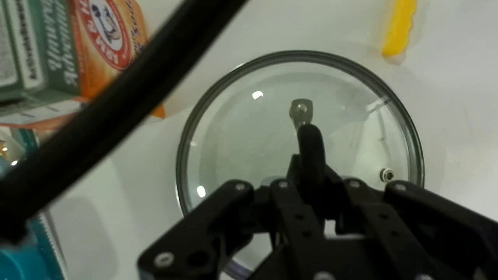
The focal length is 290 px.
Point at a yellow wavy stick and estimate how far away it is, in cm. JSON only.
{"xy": [400, 25], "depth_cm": 20.3}
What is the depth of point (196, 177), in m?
0.209
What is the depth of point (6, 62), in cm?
9.5
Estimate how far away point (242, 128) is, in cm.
20.9
